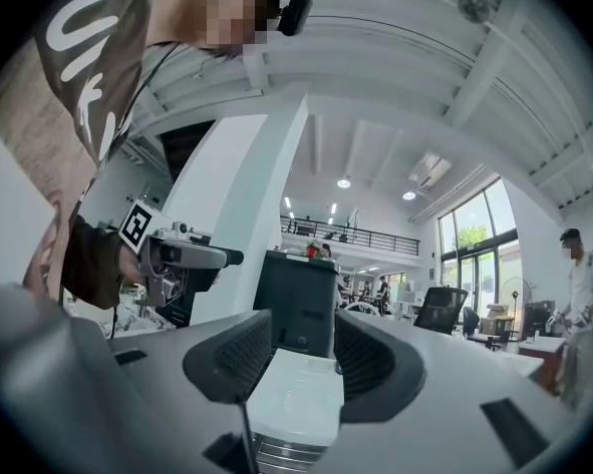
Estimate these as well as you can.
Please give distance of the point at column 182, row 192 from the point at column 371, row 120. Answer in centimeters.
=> 186.8 cm.
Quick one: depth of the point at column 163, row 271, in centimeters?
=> 19.3 cm.
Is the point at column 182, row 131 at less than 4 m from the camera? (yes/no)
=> Yes.
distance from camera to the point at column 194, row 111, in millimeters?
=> 1293 mm.
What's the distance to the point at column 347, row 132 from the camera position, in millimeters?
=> 4716 mm.
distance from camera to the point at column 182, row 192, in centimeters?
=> 116.6 cm.
